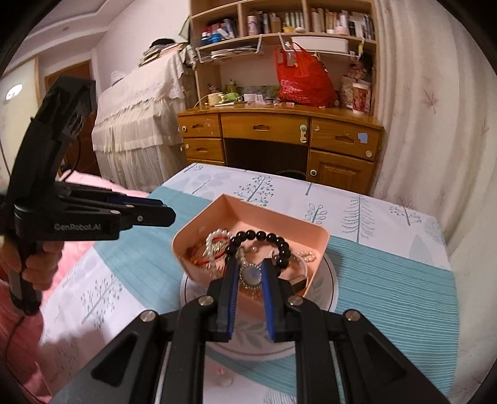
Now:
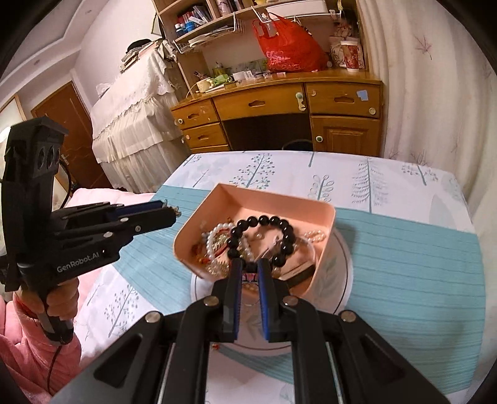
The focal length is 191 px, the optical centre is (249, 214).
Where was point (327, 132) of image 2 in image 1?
[322, 167]
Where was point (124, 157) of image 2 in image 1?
[120, 150]
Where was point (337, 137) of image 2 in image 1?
[330, 174]
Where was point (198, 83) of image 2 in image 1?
[209, 95]
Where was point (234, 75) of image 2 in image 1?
[245, 95]
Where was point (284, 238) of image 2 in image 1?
[280, 253]
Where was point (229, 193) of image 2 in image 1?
[230, 204]
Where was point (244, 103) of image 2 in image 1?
[249, 125]
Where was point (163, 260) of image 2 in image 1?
[153, 257]
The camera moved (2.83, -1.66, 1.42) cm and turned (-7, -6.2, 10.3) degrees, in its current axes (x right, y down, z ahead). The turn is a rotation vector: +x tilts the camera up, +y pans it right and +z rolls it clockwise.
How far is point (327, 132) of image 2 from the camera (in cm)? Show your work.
Match in image 1: (322, 167)
Lens distortion: too large to triangulate
Estimated depth ≈ 77.9 cm
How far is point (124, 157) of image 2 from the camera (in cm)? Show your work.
Match in image 1: (120, 150)
Lens distortion: too large to triangulate
Estimated depth ≈ 136.7 cm
